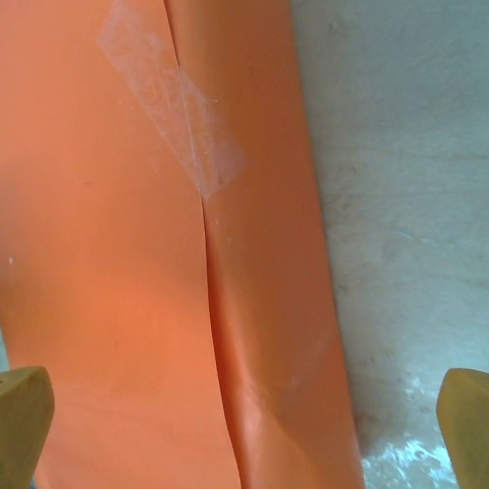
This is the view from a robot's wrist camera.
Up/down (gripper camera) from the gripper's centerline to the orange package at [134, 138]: up
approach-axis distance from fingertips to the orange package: 2 in
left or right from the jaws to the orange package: left
